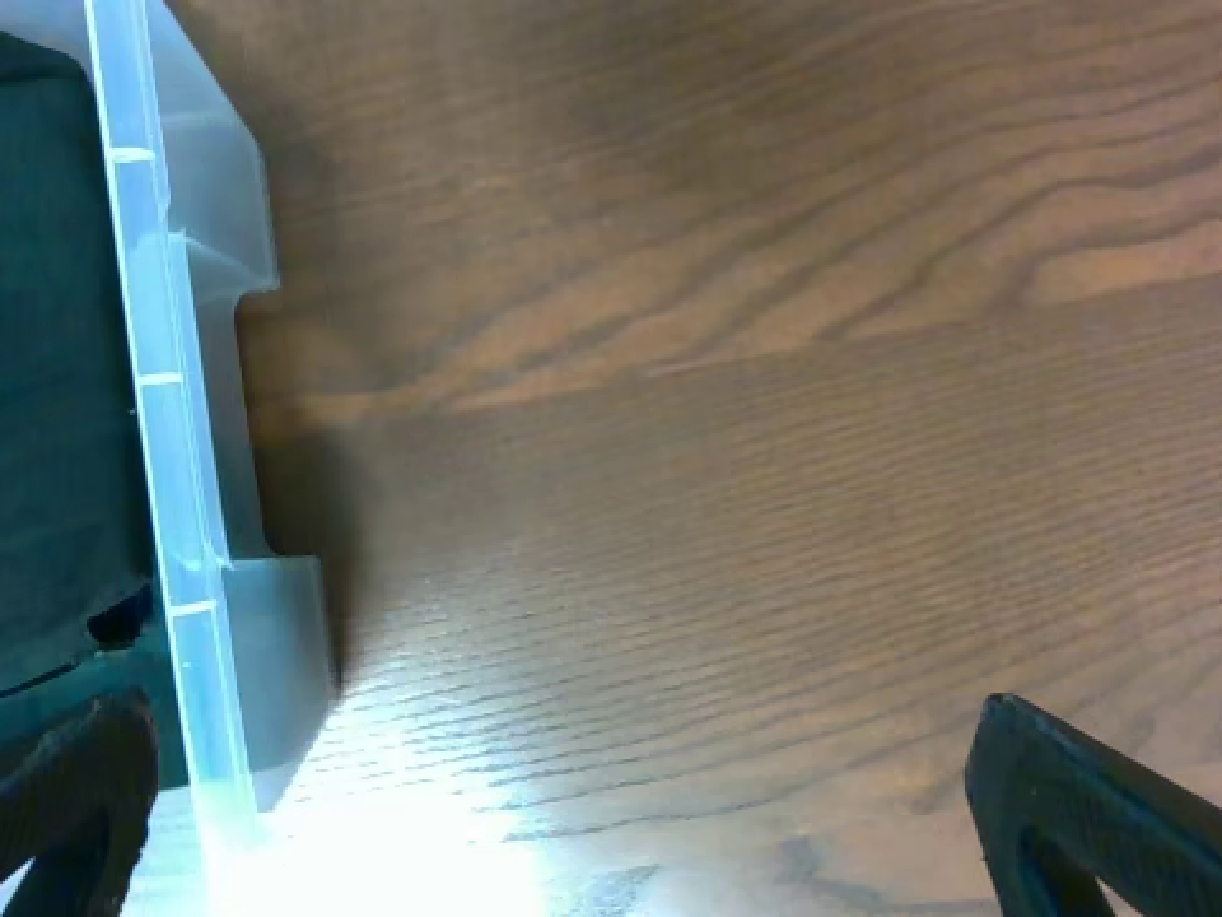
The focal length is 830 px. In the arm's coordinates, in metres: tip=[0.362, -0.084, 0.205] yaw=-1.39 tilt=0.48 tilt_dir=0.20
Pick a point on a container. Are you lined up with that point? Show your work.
Container: pixel (179, 296)
Spot straight below the gripper: (567, 579)
Error right in the image ≈ -0.090 m
Error up in the image ≈ 0.075 m
Image right, in the arm's axes = (cos(yaw), sin(yaw)) = (cos(-1.39), sin(-1.39)) = (0.180, -0.984)
Image up, in the arm's axes = (-sin(yaw), cos(yaw)) = (0.984, 0.180)
Move = error right · image right + error up · image up = -0.090 · (0.180, -0.984) + 0.075 · (0.984, 0.180) = (0.058, 0.102) m
New position = tip + move = (0.362, -0.084) + (0.058, 0.102) = (0.420, 0.018) m
Distance to move = √(0.058² + 0.102²) = 0.117 m
Lined up (within 0.02 m)? 0.117 ≥ 0.02, so no
